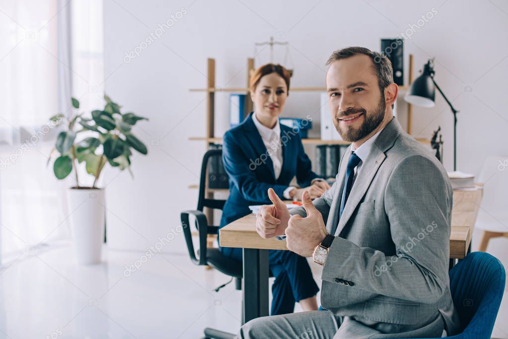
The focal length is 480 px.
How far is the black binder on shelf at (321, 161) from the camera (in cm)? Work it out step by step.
Edge pixels: (321, 145), (321, 177)
True span: about 26.3 cm
Span in the image = 177 - 145 = 32 px
Depth = focal length * true span / span in the image = 480 * 26.3 / 32 = 394.5 cm
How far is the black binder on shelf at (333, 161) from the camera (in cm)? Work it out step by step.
Edge pixels: (333, 144), (334, 178)
True span: about 26.6 cm
Span in the image = sqrt((334 - 333)^2 + (178 - 144)^2) = 34 px
Depth = focal length * true span / span in the image = 480 * 26.6 / 34 = 375.5 cm
